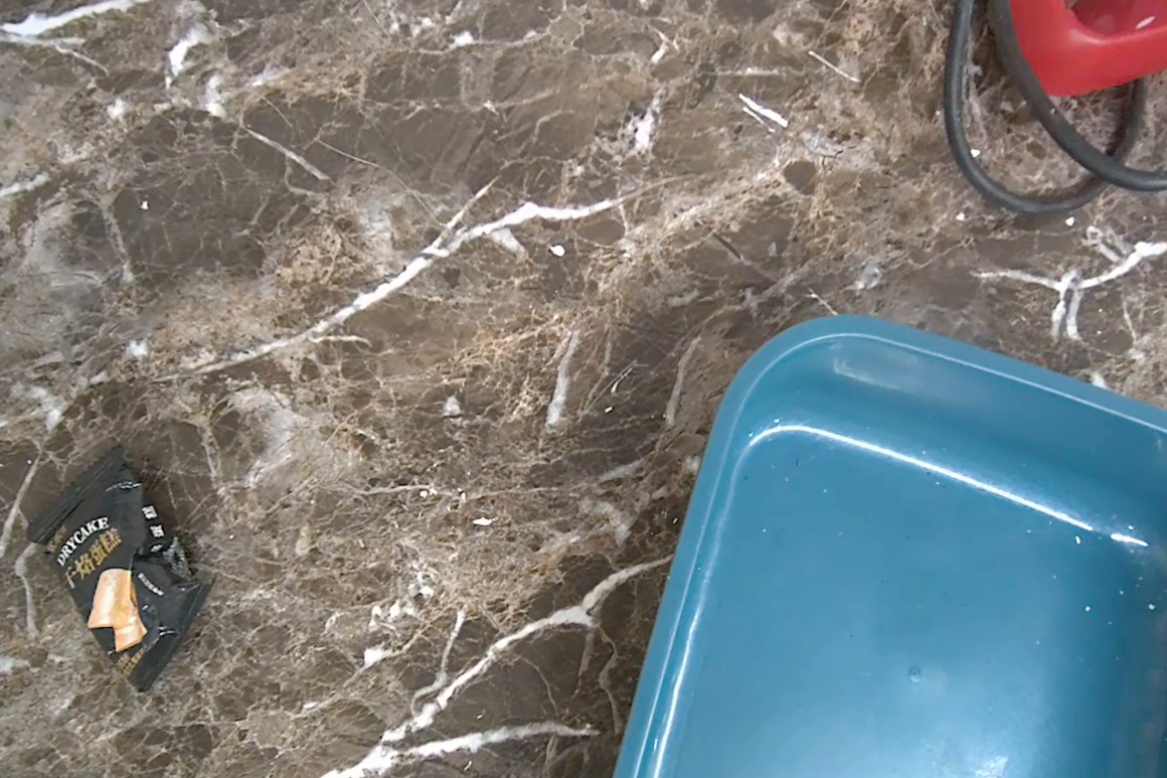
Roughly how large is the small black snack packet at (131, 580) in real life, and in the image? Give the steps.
Physical size ≈ 7.8 cm
Edges: (70, 485), (176, 649)
Size in pixels = √((176 − 70)² + (649 − 485)²) = 195 px
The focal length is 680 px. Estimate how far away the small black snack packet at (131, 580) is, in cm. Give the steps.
Distance from the camera = focal length × physical size ÷ size in pixels = 680 × 7.8 ÷ 195 = 27.2 cm
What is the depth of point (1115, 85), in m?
0.325
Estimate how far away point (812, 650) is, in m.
0.292
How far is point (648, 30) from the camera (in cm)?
32.5
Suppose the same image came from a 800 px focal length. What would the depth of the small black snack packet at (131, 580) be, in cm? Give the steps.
Distance from the camera = focal length × physical size ÷ size in pixels = 800 × 7.8 ÷ 195 = 32.0 cm
